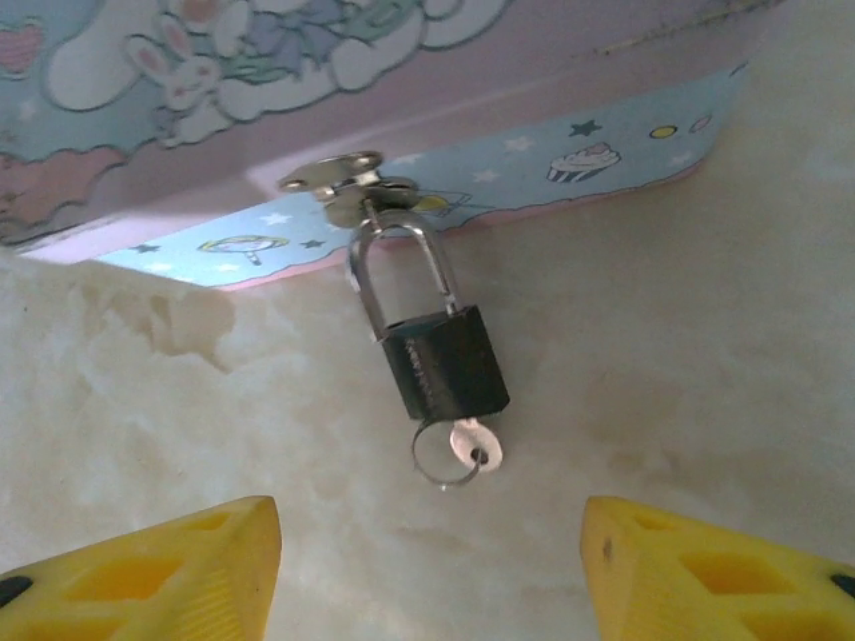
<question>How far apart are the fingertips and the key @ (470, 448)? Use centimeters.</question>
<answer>6 cm</answer>
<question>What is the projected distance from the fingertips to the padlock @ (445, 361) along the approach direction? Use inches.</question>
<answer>2 in</answer>
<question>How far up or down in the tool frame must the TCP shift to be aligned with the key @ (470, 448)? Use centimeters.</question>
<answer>3 cm down</answer>
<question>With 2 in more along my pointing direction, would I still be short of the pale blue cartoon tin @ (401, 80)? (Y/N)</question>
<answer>N</answer>
